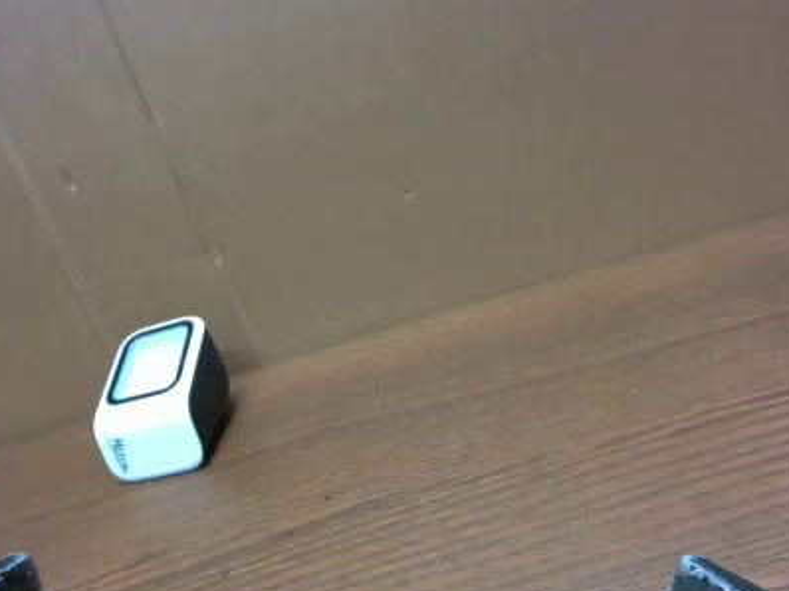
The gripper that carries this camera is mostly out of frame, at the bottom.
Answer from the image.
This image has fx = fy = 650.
1. How far does the hand have to reach forward to get level with the scanner (meters)? Answer in JSON.
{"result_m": 0.38}
2. So is the scanner left of the fingers, or right of them? Answer in JSON.
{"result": "left"}
